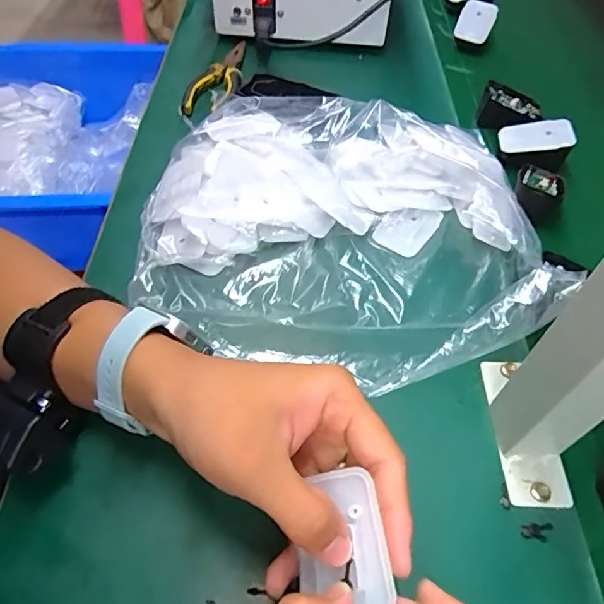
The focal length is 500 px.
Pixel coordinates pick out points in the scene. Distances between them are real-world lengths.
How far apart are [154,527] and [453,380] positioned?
21.7 cm

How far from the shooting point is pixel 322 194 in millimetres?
438

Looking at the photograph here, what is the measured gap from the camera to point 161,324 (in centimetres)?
28.1

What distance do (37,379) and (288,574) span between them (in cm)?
18.4

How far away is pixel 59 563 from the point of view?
0.953ft

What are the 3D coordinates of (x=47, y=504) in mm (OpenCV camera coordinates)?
(-149, 118, 304)

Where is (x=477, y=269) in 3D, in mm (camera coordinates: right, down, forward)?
(150, -28, 425)

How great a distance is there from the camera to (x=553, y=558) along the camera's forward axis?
0.295 meters

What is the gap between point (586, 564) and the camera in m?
0.293

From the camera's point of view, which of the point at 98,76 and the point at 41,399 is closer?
the point at 41,399

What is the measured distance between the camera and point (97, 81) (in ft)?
2.867

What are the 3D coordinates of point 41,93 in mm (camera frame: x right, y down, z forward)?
(-438, -353, 842)

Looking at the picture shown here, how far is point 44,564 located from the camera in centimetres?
28.9

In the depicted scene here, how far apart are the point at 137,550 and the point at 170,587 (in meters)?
0.028

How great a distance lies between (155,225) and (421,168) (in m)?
0.240

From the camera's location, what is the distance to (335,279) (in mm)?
406

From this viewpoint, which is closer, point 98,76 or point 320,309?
point 320,309

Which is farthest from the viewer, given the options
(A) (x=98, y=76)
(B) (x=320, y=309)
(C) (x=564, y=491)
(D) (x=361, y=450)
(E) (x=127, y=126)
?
(A) (x=98, y=76)

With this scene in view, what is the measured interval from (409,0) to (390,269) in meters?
0.504

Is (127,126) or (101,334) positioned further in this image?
(127,126)

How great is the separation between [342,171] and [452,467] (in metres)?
0.267

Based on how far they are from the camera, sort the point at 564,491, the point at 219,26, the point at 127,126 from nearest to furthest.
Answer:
the point at 564,491 < the point at 219,26 < the point at 127,126

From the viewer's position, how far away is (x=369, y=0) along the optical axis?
0.578 m
